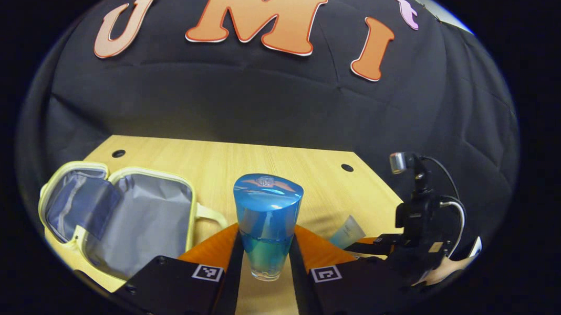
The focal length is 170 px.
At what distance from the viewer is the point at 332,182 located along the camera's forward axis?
534 mm

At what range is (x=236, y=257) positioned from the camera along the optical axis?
8.8 centimetres

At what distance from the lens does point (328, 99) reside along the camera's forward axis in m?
0.538

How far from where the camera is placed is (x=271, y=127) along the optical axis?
1.929ft

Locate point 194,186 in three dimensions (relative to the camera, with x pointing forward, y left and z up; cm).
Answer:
(38.4, 21.8, -8.8)

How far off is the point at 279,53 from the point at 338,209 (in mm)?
526

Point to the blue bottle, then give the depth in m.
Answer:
(268, 221), 0.093 m

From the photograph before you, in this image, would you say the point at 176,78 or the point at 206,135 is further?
the point at 206,135

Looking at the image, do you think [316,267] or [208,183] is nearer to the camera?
[316,267]

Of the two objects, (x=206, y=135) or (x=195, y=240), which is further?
(x=206, y=135)

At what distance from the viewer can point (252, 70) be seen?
1.382 ft

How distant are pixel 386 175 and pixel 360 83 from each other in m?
0.696

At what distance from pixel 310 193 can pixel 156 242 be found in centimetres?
41.2

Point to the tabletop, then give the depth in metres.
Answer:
(258,161), 0.550 metres

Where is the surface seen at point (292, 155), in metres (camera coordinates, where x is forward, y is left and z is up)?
(0.633, -0.045, 0.009)

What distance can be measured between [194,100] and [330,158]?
1.869ft

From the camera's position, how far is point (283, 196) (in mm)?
99

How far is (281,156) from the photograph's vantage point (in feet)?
1.998

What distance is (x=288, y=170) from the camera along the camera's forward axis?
0.545 metres
